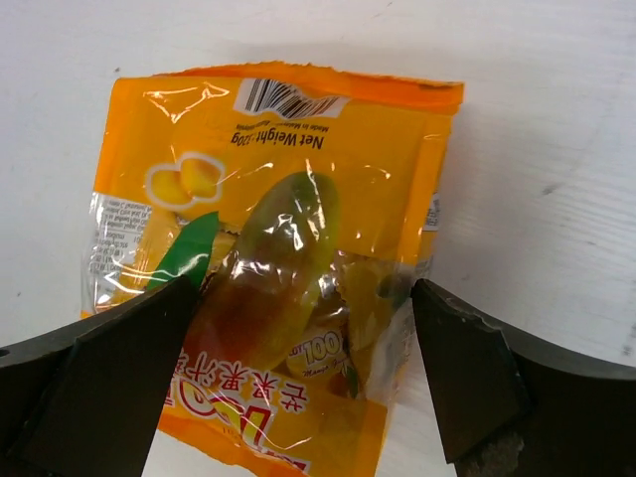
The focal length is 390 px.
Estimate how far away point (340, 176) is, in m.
0.125
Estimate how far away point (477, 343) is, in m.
0.092
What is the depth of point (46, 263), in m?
0.308
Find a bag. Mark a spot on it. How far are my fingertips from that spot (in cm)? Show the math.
Where the fingertips would meet: pixel (301, 287), depth: about 14.9 cm
Bag: pixel (276, 181), depth: about 13.1 cm
Ahead = object depth - fingertip depth = 13.1 - 14.9 = -1.8 cm
Right of the fingertips: about -0.8 cm
Down from the fingertips: about -3.8 cm
Total distance = sqrt(ahead^2 + right^2 + down^2) = sqrt((-1.8)^2 + (-0.8)^2 + (-3.8)^2) = 4.3 cm
